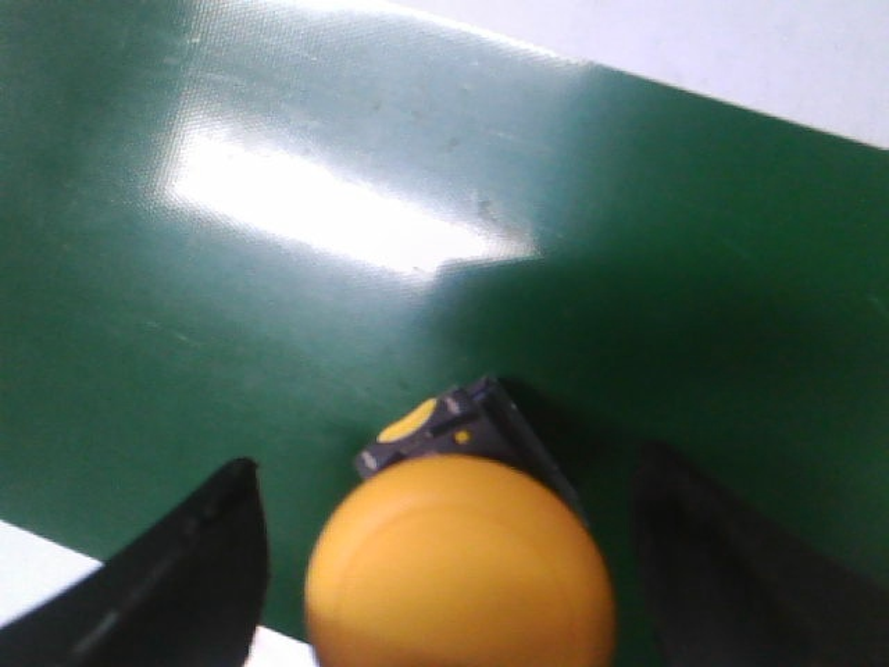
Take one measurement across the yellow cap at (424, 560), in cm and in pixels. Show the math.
Actual size ≈ 4.3 cm
Edge pixels: (310, 560), (603, 560)
Apparent size = 603 − 310 = 293 px
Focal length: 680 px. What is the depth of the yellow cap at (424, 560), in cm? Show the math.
Depth = focal length × actual size / apparent size = 680 × 4.3 / 293 = 10.0 cm
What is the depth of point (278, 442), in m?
0.163
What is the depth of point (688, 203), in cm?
15.1
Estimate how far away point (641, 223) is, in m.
0.153
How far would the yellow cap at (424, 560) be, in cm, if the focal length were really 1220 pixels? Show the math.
Depth = focal length × actual size / apparent size = 1220 × 4.3 / 293 = 17.9 cm
